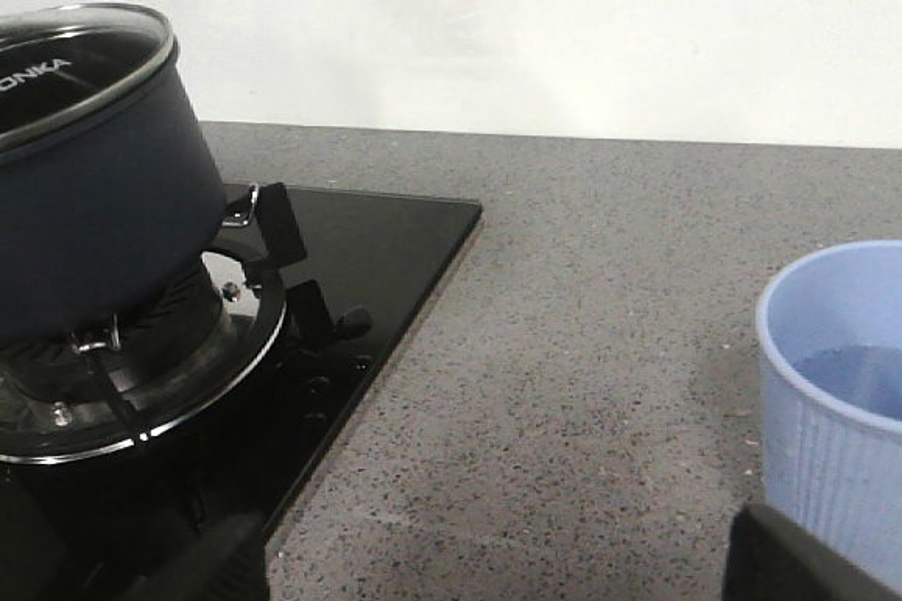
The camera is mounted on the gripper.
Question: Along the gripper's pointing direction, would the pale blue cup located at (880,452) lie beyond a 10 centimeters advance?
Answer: no

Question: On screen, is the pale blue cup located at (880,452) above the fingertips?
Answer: yes

